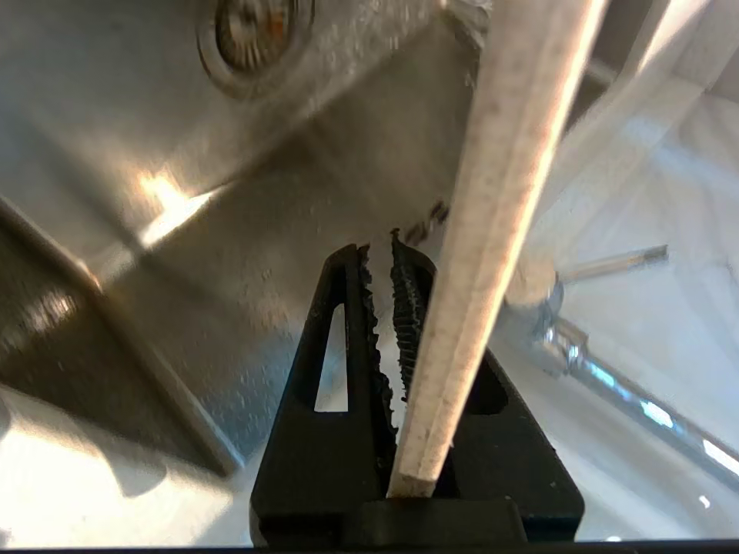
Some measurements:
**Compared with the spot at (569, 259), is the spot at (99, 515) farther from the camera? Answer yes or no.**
no

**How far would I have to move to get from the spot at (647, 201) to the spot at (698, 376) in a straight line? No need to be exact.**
roughly 19 centimetres

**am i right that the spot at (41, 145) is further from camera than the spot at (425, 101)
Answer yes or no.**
no

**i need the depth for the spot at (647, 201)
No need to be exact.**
roughly 55 centimetres

